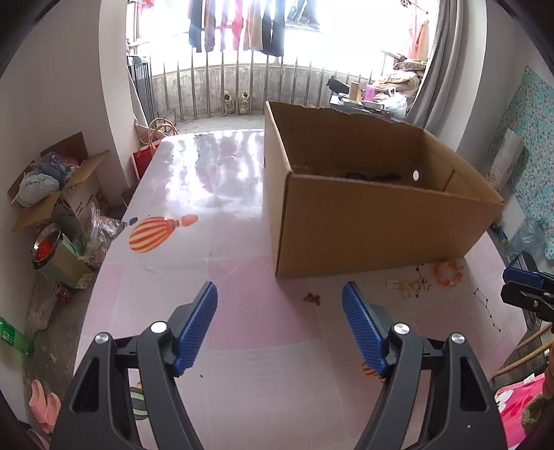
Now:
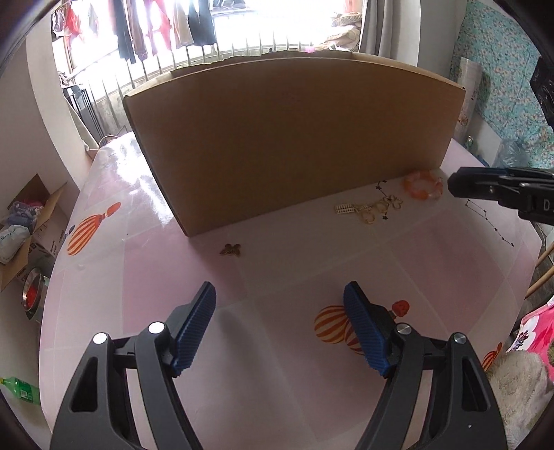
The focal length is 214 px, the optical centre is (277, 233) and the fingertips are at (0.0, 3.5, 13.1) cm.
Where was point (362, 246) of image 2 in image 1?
[398, 314]
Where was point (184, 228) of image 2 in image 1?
[278, 272]
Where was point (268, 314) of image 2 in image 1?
[333, 352]
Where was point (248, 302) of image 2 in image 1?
[322, 341]
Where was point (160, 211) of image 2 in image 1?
[246, 242]
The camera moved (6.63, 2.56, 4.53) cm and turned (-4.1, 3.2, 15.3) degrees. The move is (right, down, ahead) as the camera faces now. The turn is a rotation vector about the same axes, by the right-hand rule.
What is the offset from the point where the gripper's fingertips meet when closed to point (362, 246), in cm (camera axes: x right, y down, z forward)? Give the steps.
In image 1: (398, 314)
Lens distortion: too large to triangulate
Estimated depth ≈ 14.0 cm
Right of the camera ≈ 5.9 cm
Down from the camera ≈ 0.9 cm
Offset = (right, down, depth) - fingertips = (5.9, 0.9, 14.0) - (0.0, 3.5, 13.1) = (5.9, -2.6, 0.9) cm
Would closing now pinch that exact spot? no
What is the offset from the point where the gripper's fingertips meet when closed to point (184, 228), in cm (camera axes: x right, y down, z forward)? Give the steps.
In image 1: (278, 272)
Lens distortion: too large to triangulate
Estimated depth ≈ 14.8 cm
Right of the camera ≈ -6.9 cm
Down from the camera ≈ -0.4 cm
Offset = (right, down, depth) - fingertips = (-6.9, -0.4, 14.8) - (0.0, 3.5, 13.1) = (-6.9, -3.9, 1.7) cm
Would closing now pinch that exact spot? no
